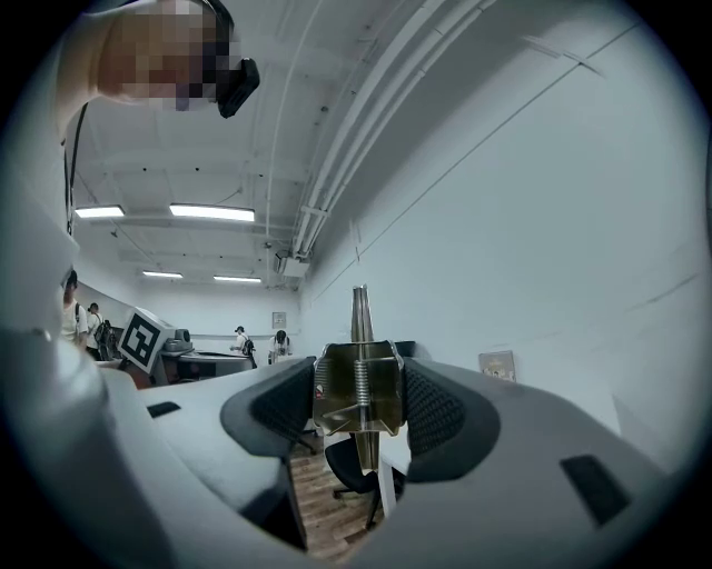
Measured from the camera, pixel x=364, y=200 is 195cm away.
A string stretched from pixel x=329, y=280 to pixel x=259, y=202 would measure 198cm.
Looking through the camera, pixel x=244, y=189 is about 239cm away.
Pixel x=259, y=202 sits 272cm from the camera.
Seen from the camera, pixel x=329, y=280 lies at a depth of 298cm.
